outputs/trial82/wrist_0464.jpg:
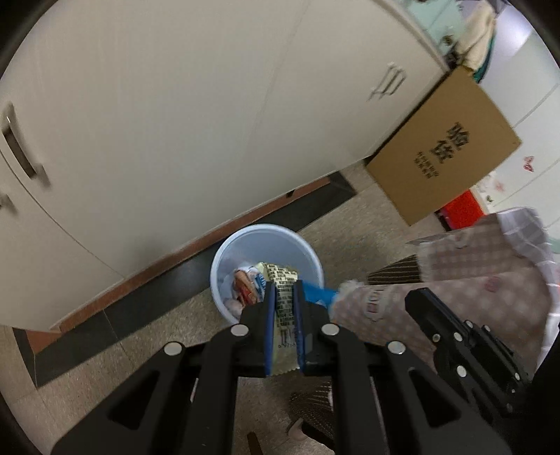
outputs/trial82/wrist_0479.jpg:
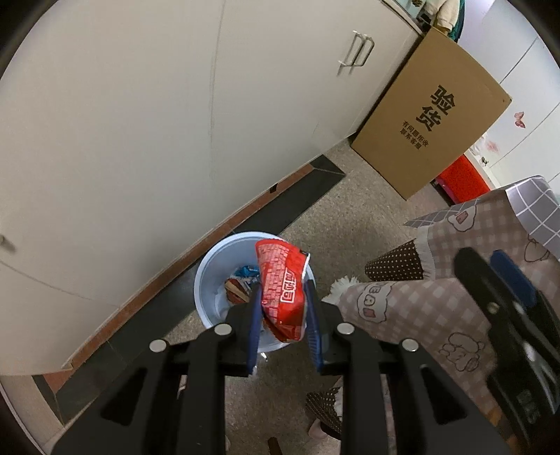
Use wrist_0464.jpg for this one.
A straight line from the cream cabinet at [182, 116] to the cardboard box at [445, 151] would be 104.5 centimeters long.
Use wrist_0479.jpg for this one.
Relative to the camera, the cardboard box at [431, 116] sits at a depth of 65.7 centimeters.
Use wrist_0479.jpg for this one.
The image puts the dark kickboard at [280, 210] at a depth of 79.2 centimeters.
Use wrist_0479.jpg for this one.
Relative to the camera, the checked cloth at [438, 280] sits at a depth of 19.9 centimeters.
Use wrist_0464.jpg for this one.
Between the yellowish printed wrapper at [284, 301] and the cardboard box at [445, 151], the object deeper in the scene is the cardboard box.
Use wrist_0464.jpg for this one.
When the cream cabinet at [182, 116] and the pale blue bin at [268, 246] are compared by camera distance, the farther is the pale blue bin.
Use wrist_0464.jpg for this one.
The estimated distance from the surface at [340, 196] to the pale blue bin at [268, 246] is 55.7 centimeters.
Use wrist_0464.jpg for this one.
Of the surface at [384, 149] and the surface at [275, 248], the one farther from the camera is the surface at [384, 149].
